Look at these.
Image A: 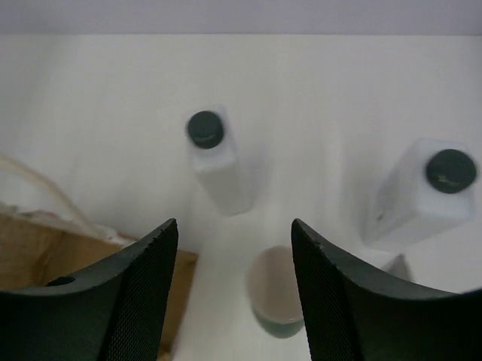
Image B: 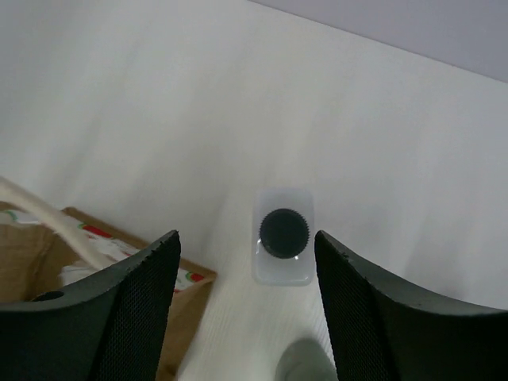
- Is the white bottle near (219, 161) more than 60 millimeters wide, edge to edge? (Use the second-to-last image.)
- no
